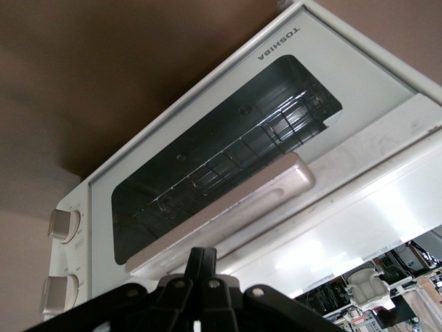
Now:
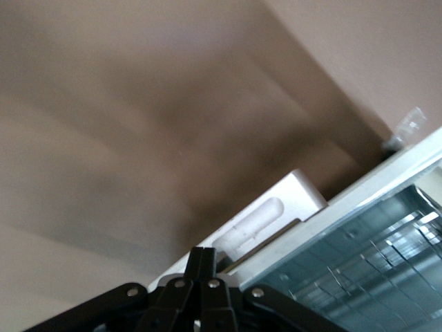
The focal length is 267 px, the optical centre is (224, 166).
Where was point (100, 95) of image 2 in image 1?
out of view
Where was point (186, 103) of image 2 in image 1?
out of view
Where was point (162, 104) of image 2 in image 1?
out of view
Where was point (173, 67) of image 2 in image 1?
out of view
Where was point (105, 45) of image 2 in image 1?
out of view
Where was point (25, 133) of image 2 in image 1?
out of view
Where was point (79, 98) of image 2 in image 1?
out of view
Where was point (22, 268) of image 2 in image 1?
out of view
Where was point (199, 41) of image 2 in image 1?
out of view
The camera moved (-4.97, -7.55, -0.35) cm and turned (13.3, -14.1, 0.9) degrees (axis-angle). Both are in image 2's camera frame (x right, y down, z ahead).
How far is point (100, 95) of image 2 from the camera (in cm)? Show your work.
In image 1: out of view, so can't triangulate
Depth by eye ≈ 20.9 cm
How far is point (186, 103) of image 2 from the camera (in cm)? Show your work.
In image 1: out of view, so can't triangulate
Depth by eye ≈ 22.5 cm
